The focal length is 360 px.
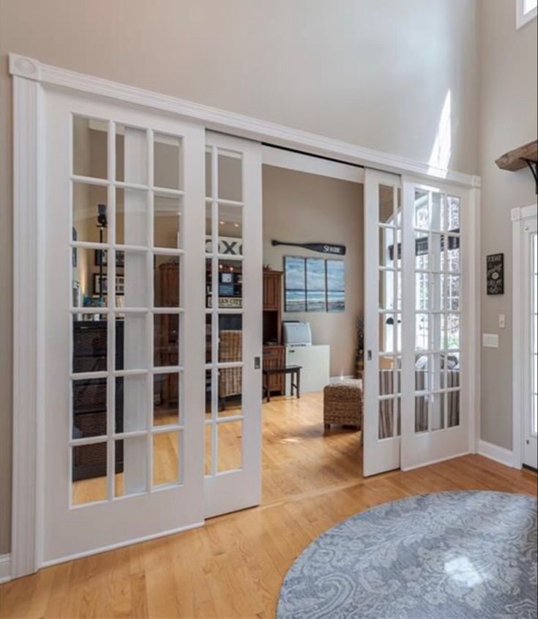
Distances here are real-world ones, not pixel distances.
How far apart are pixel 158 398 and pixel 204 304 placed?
0.58 m

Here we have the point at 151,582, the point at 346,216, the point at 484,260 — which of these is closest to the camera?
the point at 151,582

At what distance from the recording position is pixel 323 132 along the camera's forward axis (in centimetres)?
237

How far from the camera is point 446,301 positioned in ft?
9.60

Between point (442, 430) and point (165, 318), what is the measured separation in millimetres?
2396

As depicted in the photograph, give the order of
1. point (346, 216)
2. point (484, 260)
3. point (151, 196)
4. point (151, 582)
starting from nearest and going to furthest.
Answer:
point (151, 582) < point (151, 196) < point (484, 260) < point (346, 216)

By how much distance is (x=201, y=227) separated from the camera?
6.77 ft

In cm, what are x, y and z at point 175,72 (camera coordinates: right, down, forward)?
(-51, -129, 195)

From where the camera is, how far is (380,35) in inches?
99.0

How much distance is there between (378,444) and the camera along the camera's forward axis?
2.69 meters

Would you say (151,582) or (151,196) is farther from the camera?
(151,196)

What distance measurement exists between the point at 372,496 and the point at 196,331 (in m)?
1.61

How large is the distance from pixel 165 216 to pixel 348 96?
1.53 meters

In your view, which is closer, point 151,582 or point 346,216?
point 151,582

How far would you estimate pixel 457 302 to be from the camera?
9.68 ft

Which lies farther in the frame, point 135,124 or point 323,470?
point 323,470

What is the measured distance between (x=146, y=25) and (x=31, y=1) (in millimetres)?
506

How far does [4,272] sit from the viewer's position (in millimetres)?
1634

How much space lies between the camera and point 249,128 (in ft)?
7.02

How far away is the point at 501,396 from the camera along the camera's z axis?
9.18 feet

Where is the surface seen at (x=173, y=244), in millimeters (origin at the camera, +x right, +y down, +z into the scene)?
(-534, -363, 2018)

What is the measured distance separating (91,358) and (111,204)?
81cm

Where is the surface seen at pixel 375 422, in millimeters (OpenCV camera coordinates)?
(795, 841, 2676)
